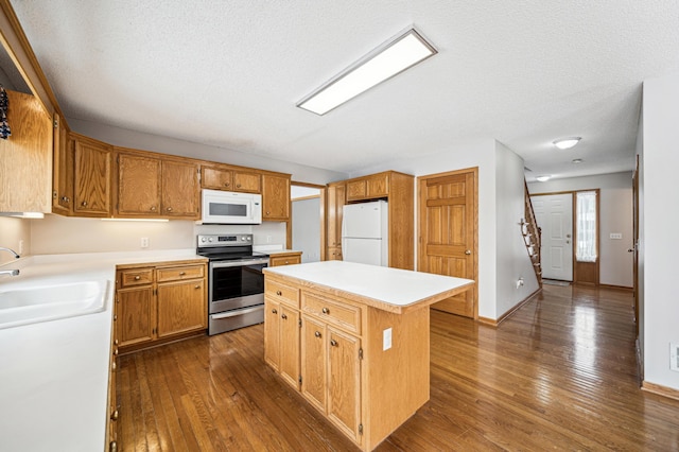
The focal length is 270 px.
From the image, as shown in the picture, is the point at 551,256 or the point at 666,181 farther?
the point at 551,256

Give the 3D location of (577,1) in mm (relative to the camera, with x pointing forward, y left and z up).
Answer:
(1447, -1259, 1186)

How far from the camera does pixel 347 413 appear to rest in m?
1.67

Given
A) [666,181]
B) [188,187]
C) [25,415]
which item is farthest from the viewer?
[188,187]

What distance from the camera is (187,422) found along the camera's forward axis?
1.83m

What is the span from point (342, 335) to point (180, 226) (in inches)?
115

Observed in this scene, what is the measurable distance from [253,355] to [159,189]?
7.12ft

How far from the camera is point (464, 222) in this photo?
3.98 m

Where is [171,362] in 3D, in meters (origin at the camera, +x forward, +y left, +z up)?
(2.63, 1.62, -1.31)

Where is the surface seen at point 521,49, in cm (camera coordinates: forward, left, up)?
(182, -121, 117)

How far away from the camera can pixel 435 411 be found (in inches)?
76.6

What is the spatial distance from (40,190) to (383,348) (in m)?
2.57

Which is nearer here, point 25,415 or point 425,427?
point 25,415

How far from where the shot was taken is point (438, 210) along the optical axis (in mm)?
4293

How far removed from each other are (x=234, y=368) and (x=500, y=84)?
3.38 m

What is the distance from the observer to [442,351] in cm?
288

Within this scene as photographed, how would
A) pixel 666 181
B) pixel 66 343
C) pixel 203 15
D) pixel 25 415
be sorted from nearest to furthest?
pixel 25 415, pixel 66 343, pixel 203 15, pixel 666 181

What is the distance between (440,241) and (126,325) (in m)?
4.08

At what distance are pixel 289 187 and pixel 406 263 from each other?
7.43 feet

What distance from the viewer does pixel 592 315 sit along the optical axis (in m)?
4.04

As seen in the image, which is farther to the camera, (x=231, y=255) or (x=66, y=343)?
(x=231, y=255)

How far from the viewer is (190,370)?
97.8 inches

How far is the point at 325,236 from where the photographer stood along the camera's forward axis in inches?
215
